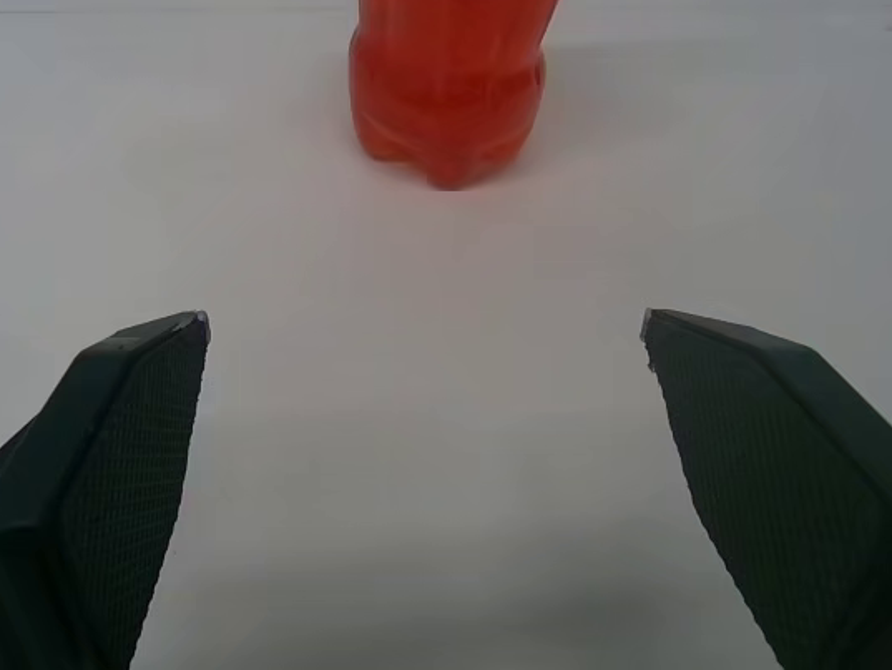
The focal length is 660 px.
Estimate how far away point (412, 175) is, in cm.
23.1
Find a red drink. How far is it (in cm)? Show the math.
Pixel: (455, 47)
Opposite edges: (358, 20), (545, 32)
Apparent size = √((545 − 358)² + (32 − 20)²) = 187 px
Physical size ≈ 5.5 cm
Distance = focal length × physical size / apparent size = 660 × 5.5 / 187 = 19.4 cm
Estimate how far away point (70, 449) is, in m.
0.062
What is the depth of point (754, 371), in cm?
7.5
